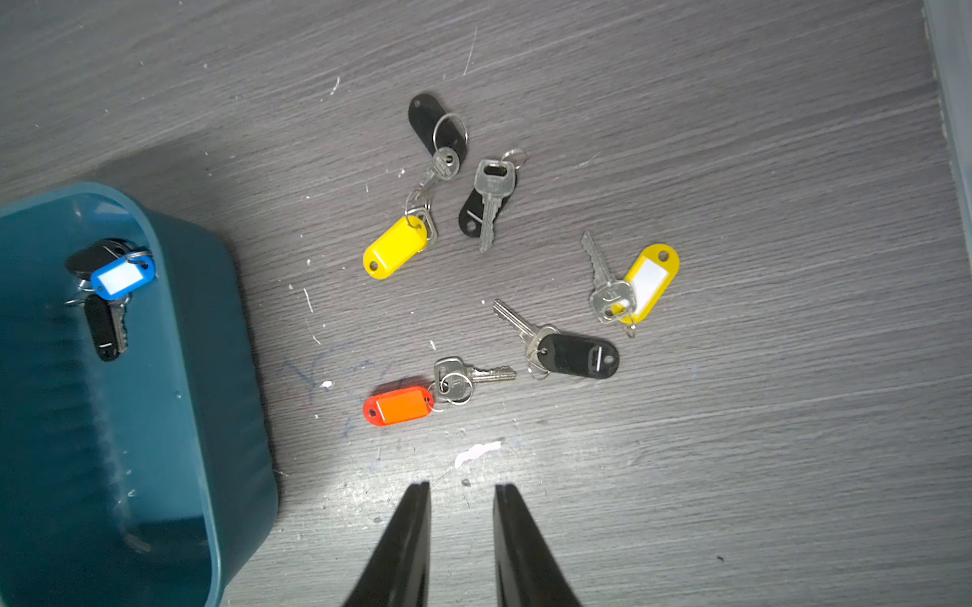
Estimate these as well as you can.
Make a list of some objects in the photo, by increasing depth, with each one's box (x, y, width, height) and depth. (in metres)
1. key with orange tag: [612, 244, 68, 93], 0.202 m
2. key with yellow tag: [581, 231, 55, 92], 0.207 m
3. key with black tag: [474, 159, 42, 93], 0.212 m
4. key with black tag: [493, 299, 127, 80], 0.213 m
5. key with black tag: [458, 148, 70, 91], 0.218 m
6. key with yellow tag: [363, 206, 74, 74], 0.219 m
7. key with black tag: [417, 147, 43, 44], 0.221 m
8. key with orange tag: [363, 386, 71, 40], 0.225 m
9. key with blue tag: [91, 251, 64, 50], 0.240 m
10. key with black tag: [83, 294, 45, 68], 0.251 m

